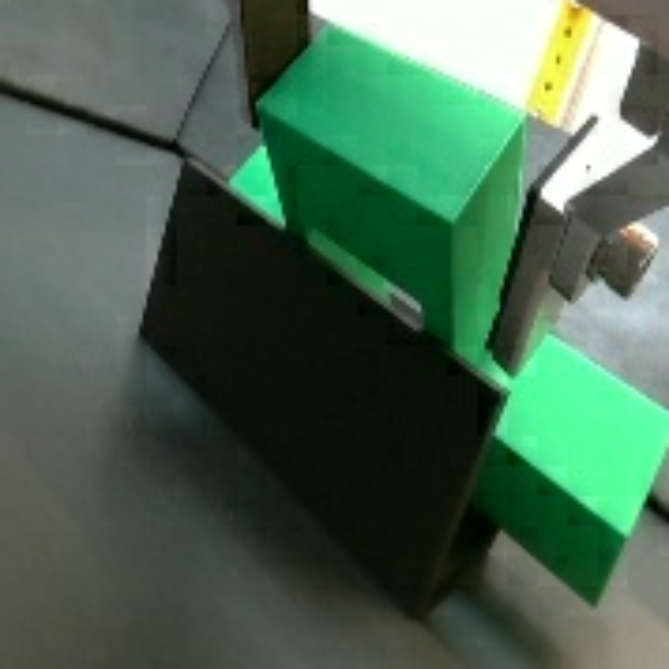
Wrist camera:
Q: Can you measure the surface at (x=80, y=648) to the surface at (x=516, y=328)?
A: 4.7 inches
Q: Tell me which of the surface at (x=272, y=591) and the surface at (x=257, y=298) sits nearer to the lens.
A: the surface at (x=272, y=591)
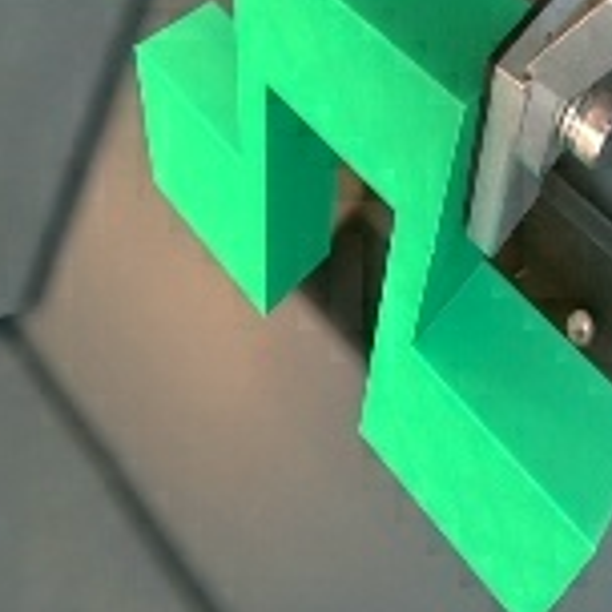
Q: Can you measure the surface at (x=171, y=336) to the surface at (x=195, y=122)?
A: 7.0 inches
Q: Tell me which of the surface at (x=316, y=452) and the surface at (x=465, y=525) sits nearer to the lens.
A: the surface at (x=465, y=525)
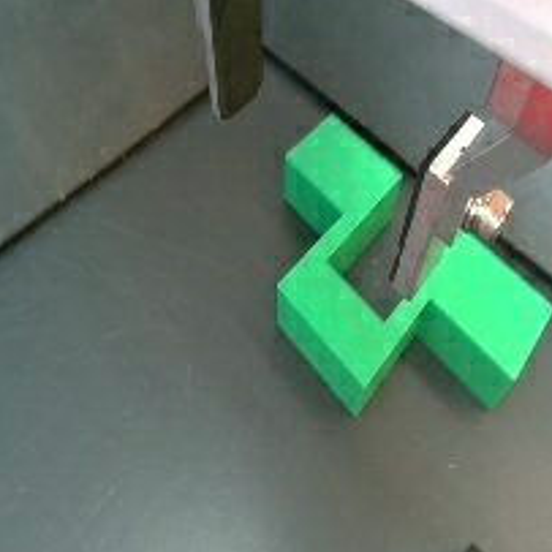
Q: Can you measure the surface at (x=518, y=398) to the surface at (x=96, y=191)?
A: 11.1 inches
Q: Tell me which of the surface at (x=518, y=398) and the surface at (x=66, y=248) sits nearer to the lens.
A: the surface at (x=518, y=398)
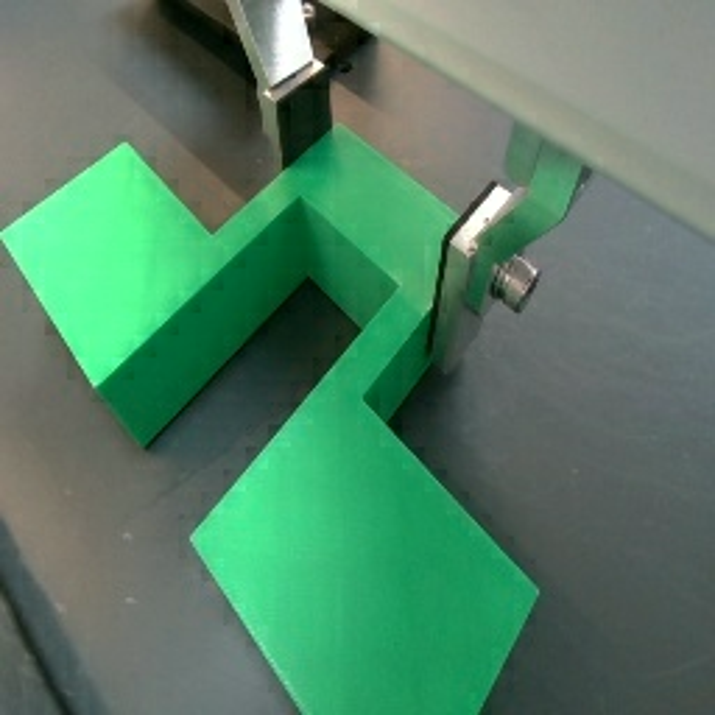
Q: Can you measure the surface at (x=244, y=546) to the surface at (x=576, y=216)?
A: 6.2 inches
Q: Tell me which of the surface at (x=85, y=342) and the surface at (x=244, y=546) sits nearer to the lens.
A: the surface at (x=244, y=546)
